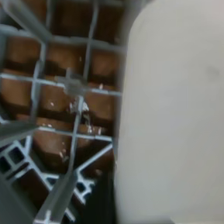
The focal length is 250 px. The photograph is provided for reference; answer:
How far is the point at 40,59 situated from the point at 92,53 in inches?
1.73

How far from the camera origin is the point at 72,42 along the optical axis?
0.21 m

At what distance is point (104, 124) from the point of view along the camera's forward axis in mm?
220

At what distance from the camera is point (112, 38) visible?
0.21m

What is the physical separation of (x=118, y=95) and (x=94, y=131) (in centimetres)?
3.7

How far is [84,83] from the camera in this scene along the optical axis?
21.6cm

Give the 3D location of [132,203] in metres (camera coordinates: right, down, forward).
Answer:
(0.006, 0.026, 0.072)

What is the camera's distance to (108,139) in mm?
209

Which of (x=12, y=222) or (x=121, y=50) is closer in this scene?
(x=12, y=222)

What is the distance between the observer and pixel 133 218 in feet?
0.21

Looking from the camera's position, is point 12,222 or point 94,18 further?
point 94,18

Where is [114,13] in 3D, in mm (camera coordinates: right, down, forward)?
(2, -85, 212)

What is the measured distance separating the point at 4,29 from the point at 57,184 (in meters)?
0.13

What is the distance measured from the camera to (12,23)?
0.21 m

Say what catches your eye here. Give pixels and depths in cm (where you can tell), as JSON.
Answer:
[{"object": "white cup", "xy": [222, 102]}, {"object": "lattice", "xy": [50, 85], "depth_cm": 21.8}]

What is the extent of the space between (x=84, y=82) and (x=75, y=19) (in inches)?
2.18

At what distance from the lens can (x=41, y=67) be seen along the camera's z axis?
209 millimetres
